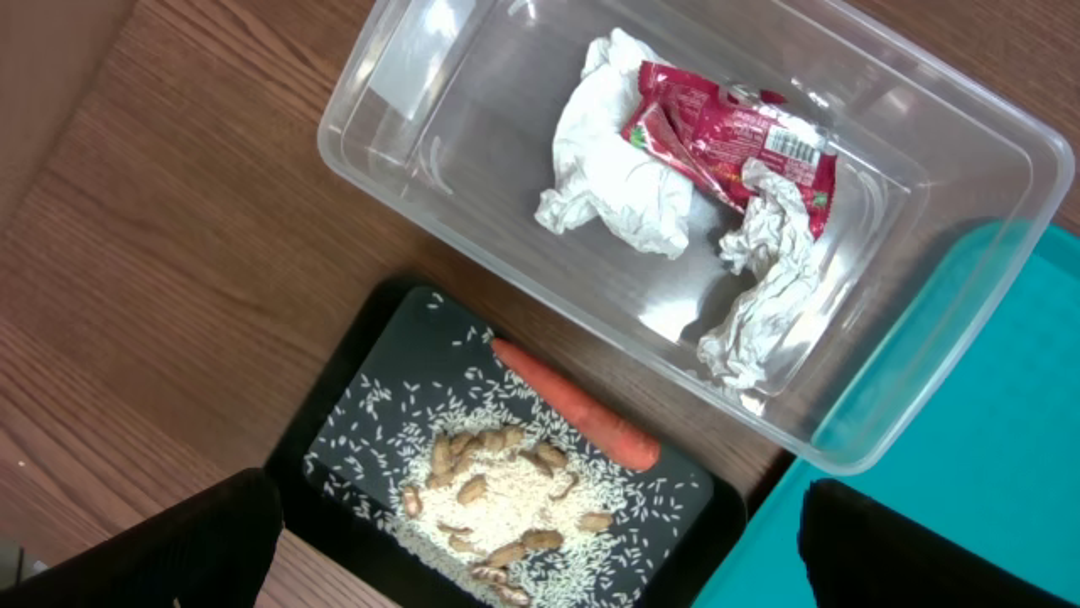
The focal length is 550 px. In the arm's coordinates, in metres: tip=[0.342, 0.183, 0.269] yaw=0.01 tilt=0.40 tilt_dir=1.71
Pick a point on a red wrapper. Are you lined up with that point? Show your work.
Red wrapper: at (702, 127)
Going straight down, the gripper lands at: (562, 333)
Error right in the picture ≈ 0.078 m
Error up in the picture ≈ 0.124 m
Picture right, in the arm's axes = (cos(yaw), sin(yaw)) = (cos(0.01), sin(0.01)) = (1.000, 0.010)
Picture up, in the arm's axes = (-sin(yaw), cos(yaw)) = (-0.010, 1.000)
Move = error right × picture right + error up × picture up = 0.078 × (1.000, 0.010) + 0.124 × (-0.010, 1.000) = (0.077, 0.125) m
Goal = tip + move = (0.342, 0.183) + (0.077, 0.125) = (0.419, 0.308) m
Distance to move = √(0.077² + 0.125²) = 0.147 m
Lined up (within 0.02 m)? 0.147 ≥ 0.02, so no
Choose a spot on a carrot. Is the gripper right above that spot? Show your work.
Carrot: at (631, 448)
Going straight down, the gripper lands at: (562, 333)
Error right in the picture ≈ 0.045 m
Error up in the picture ≈ -0.068 m
Picture right, in the arm's axes = (cos(yaw), sin(yaw)) = (cos(0.01), sin(0.01)) = (1.000, 0.010)
Picture up, in the arm's axes = (-sin(yaw), cos(yaw)) = (-0.010, 1.000)
Move = error right × picture right + error up × picture up = 0.045 × (1.000, 0.010) + (-0.068) × (-0.010, 1.000) = (0.046, -0.068) m
Goal = tip + move = (0.342, 0.183) + (0.046, -0.068) = (0.388, 0.115) m
Distance to move = √(0.046² + (-0.068)²) = 0.082 m
Lined up (within 0.02 m)? 0.082 ≥ 0.02, so no
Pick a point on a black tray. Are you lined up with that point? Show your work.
Black tray: at (410, 320)
Going straight down, the gripper lands at: (562, 333)
Error right in the picture ≈ -0.103 m
Error up in the picture ≈ 0.008 m
Picture right, in the arm's axes = (cos(yaw), sin(yaw)) = (cos(0.01), sin(0.01)) = (1.000, 0.010)
Picture up, in the arm's axes = (-sin(yaw), cos(yaw)) = (-0.010, 1.000)
Move = error right × picture right + error up × picture up = -0.103 × (1.000, 0.010) + 0.008 × (-0.010, 1.000) = (-0.103, 0.007) m
Goal = tip + move = (0.342, 0.183) + (-0.103, 0.007) = (0.239, 0.190) m
Distance to move = √((-0.103)² + 0.007²) = 0.103 m
Lined up (within 0.02 m)? 0.103 ≥ 0.02, so no
